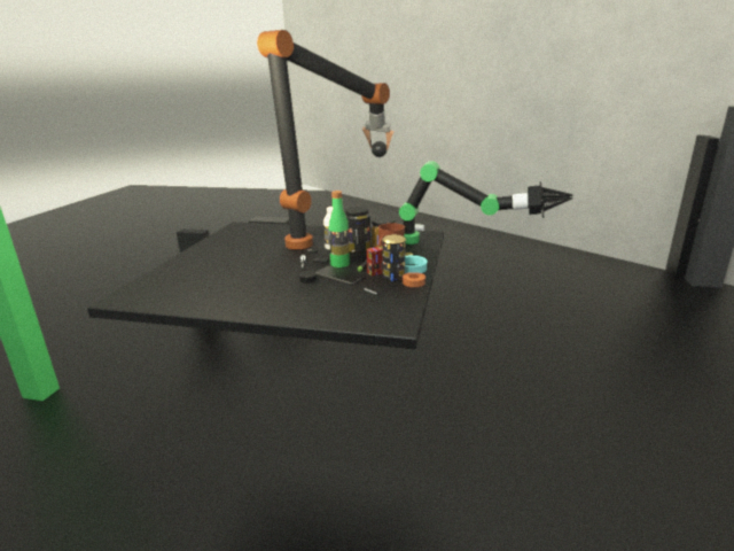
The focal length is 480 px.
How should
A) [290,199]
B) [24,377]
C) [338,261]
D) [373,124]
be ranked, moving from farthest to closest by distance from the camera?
[24,377], [373,124], [290,199], [338,261]

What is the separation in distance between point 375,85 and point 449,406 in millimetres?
1365

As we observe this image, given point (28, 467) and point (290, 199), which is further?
point (28, 467)

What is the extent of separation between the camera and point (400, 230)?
1476 millimetres

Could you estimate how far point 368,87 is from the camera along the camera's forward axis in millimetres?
1694

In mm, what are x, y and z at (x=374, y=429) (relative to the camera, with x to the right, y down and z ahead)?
(31, 641, 1991)

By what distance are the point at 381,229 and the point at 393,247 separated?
206mm

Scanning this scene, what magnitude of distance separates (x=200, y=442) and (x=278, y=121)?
1306mm

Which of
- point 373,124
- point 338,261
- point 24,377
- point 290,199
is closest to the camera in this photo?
point 338,261

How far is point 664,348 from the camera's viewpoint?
2.52m

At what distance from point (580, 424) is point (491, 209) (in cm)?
107.4

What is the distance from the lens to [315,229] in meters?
1.88

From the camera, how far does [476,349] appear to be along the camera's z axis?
255.2cm

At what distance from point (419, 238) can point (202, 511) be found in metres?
1.20

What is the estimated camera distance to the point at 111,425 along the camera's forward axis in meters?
2.06

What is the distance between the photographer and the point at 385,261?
1.36 m

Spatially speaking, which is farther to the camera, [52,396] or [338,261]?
[52,396]

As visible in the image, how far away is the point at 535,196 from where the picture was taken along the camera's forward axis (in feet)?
4.86

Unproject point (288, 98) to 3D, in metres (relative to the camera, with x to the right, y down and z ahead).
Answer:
(-0.241, -0.545, 1.472)

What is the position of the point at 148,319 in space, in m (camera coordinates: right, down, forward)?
(-0.564, 0.114, 1.236)

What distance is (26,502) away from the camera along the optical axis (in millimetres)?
1687

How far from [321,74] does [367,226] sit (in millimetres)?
515
